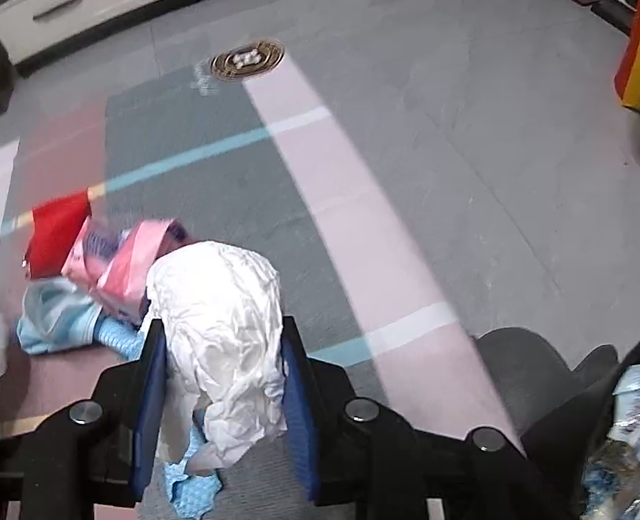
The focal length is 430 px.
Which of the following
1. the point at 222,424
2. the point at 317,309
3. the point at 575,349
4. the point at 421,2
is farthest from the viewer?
the point at 421,2

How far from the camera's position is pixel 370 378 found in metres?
0.239

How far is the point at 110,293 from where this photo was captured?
0.212 metres

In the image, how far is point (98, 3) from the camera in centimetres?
131.7

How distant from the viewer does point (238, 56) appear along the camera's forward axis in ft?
1.443

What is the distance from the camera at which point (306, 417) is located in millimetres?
82

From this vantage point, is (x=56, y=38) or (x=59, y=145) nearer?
(x=59, y=145)

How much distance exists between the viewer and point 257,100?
1.276 feet

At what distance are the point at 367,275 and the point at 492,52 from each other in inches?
45.75

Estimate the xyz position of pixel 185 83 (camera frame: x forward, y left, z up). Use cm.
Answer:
(42.1, 14.2, 19.3)

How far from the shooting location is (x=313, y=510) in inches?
7.88

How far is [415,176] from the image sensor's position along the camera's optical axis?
869 millimetres

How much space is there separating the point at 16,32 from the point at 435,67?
63.15 inches

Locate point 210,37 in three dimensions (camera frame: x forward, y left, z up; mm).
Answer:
(1326, 360, 785)

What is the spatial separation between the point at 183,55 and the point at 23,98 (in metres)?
0.727

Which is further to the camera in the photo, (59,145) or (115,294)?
(59,145)

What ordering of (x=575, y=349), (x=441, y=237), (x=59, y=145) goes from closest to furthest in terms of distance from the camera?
(x=59, y=145) → (x=575, y=349) → (x=441, y=237)

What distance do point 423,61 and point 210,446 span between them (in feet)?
3.976

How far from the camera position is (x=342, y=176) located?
1.061 ft

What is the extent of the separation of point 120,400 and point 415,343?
19.7 centimetres

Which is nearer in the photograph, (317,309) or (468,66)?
(317,309)

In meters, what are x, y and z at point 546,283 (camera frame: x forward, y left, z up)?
(0.708, -0.421, -0.050)
